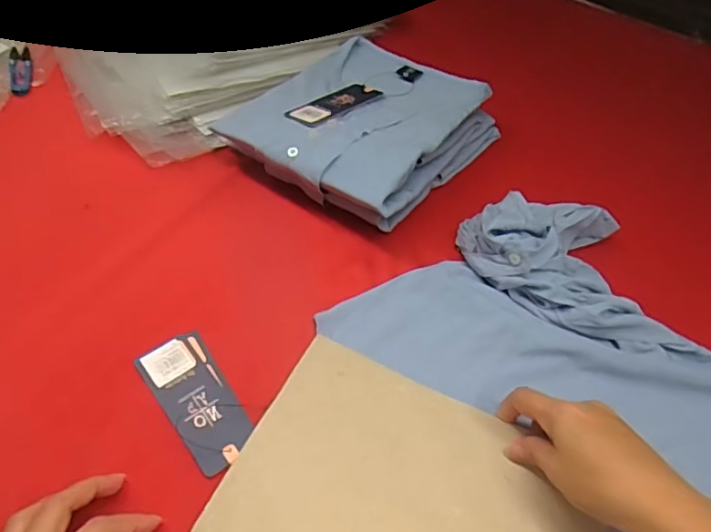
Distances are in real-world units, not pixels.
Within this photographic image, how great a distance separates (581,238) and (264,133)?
0.349 metres

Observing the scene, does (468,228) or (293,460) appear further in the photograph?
(468,228)

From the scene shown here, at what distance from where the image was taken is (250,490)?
382 millimetres

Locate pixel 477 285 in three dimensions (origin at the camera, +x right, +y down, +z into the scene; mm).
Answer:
(114, 18, 510)

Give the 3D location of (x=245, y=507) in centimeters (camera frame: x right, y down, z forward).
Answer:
(-7.6, 16.7, 37.4)

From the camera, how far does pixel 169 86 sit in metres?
0.646

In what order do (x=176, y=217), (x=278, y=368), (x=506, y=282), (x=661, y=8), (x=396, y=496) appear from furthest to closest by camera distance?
(x=661, y=8), (x=176, y=217), (x=506, y=282), (x=278, y=368), (x=396, y=496)

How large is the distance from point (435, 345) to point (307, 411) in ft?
0.434

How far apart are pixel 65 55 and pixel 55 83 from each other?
0.046m

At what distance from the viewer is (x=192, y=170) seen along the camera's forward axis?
1.950 feet

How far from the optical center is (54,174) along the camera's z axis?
1.867 ft

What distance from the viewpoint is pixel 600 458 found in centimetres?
34.0

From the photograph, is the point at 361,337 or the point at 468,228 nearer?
the point at 361,337

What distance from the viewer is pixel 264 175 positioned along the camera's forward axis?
1.943ft

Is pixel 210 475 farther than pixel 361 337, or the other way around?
pixel 361 337

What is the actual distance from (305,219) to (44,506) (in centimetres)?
33.1

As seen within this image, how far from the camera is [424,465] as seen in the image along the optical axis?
15.64 inches

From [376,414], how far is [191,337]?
16.9cm

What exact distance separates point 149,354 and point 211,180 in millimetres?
218

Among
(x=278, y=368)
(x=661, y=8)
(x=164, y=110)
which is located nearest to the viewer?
(x=278, y=368)

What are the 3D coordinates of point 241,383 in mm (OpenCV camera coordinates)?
(-92, 95, 438)

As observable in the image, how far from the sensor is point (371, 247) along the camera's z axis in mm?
545

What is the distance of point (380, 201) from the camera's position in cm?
50.2
